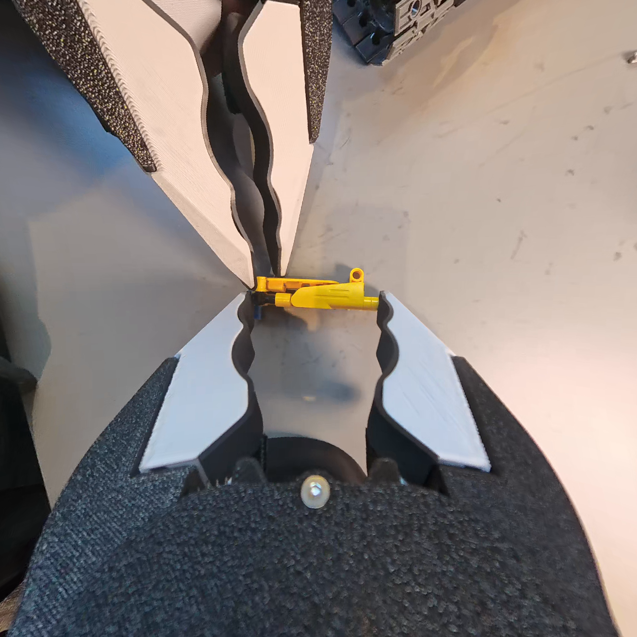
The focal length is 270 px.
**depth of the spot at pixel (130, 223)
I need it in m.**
The spot at pixel (130, 223) sits about 0.161 m away.

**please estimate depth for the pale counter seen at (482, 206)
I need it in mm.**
154 mm, roughly.

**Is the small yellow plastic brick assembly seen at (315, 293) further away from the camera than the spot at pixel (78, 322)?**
No.

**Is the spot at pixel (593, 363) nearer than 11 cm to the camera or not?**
No.

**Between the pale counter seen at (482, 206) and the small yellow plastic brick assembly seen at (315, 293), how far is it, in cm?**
About 11.0 cm, straight-line.

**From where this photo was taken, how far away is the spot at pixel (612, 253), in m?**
It's roughly 0.152 m from the lens.

